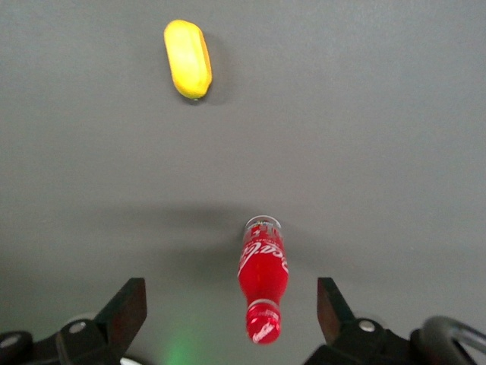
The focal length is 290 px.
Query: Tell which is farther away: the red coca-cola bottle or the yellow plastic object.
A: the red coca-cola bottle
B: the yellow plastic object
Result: B: the yellow plastic object
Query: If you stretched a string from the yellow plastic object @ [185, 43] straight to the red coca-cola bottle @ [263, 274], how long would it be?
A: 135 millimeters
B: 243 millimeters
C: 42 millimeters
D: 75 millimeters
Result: B: 243 millimeters
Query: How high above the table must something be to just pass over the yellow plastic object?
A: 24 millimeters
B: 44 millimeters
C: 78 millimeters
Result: B: 44 millimeters
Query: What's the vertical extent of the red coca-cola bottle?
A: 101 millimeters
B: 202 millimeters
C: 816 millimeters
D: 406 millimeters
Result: B: 202 millimeters
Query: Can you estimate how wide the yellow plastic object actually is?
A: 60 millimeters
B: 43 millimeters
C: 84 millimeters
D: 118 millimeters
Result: B: 43 millimeters
